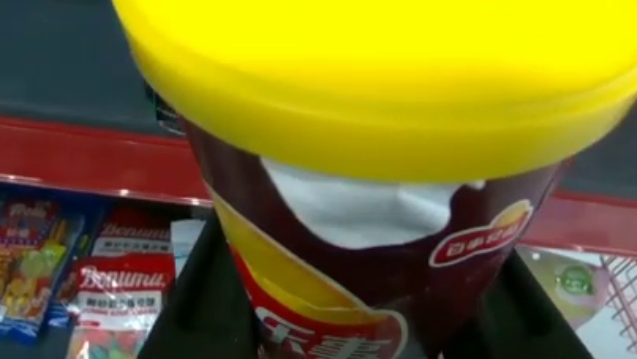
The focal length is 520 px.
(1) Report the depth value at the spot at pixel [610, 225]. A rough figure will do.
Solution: approximately 35 centimetres
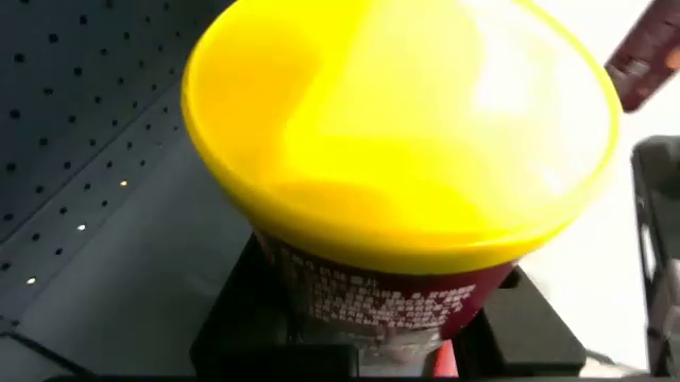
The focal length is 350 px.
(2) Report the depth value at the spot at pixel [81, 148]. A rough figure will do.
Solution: approximately 28 centimetres
